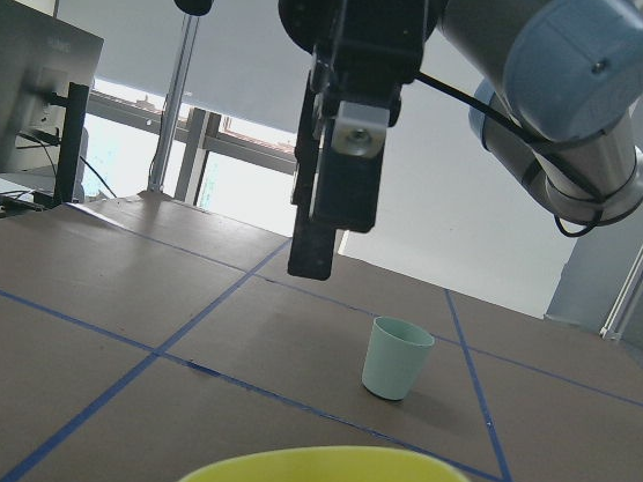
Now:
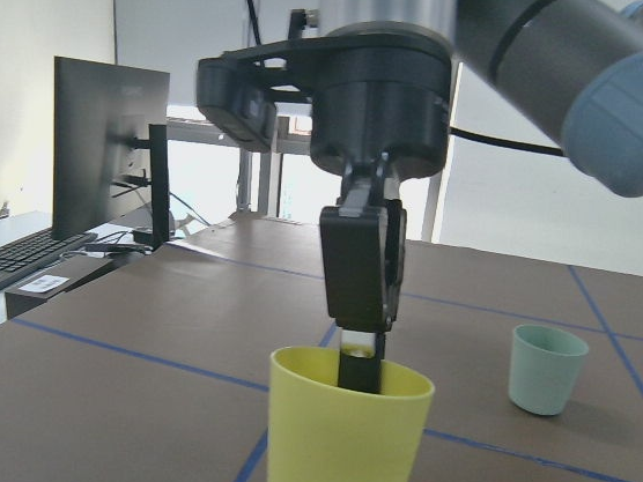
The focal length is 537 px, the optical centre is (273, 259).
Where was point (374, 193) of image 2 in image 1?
moved
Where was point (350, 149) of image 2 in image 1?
moved
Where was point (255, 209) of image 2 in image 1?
[168, 193]
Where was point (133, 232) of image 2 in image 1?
[34, 193]
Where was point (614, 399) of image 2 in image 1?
[453, 396]
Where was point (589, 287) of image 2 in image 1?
[457, 308]
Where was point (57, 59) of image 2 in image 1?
out of view
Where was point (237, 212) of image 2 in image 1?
[147, 191]
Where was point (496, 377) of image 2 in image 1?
[355, 364]
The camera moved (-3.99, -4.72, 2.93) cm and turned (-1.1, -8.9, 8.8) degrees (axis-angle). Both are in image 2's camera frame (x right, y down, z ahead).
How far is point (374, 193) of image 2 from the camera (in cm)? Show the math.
Match in image 1: it moved, so can't triangulate
Depth by eye ≈ 25.3 cm
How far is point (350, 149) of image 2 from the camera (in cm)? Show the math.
Match in image 1: it moved, so can't triangulate
Depth by eye ≈ 26.7 cm
